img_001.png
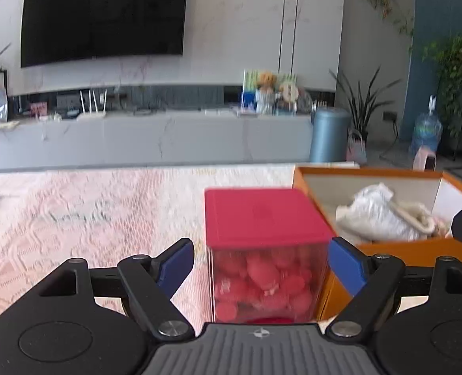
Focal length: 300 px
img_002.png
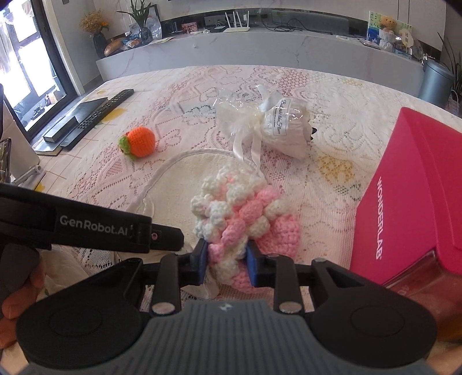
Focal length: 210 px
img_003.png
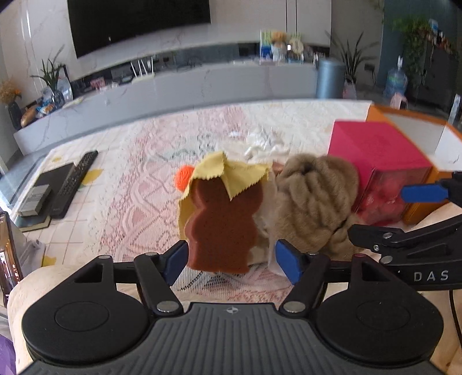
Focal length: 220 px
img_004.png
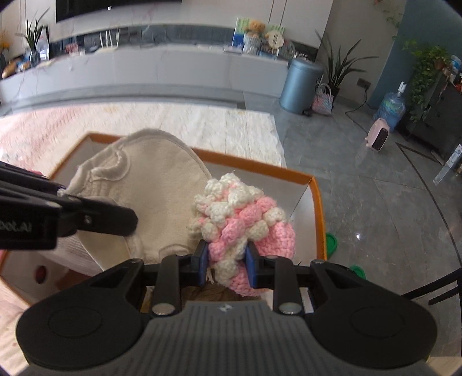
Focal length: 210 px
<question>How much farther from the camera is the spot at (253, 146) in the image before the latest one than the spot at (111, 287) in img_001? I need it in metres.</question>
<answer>0.235</answer>
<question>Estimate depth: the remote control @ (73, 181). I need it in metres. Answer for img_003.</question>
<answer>0.381</answer>
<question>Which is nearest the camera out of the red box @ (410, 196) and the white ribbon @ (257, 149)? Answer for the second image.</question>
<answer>red box</answer>
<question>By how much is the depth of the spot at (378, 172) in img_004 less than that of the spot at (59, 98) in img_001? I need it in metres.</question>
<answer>0.595</answer>
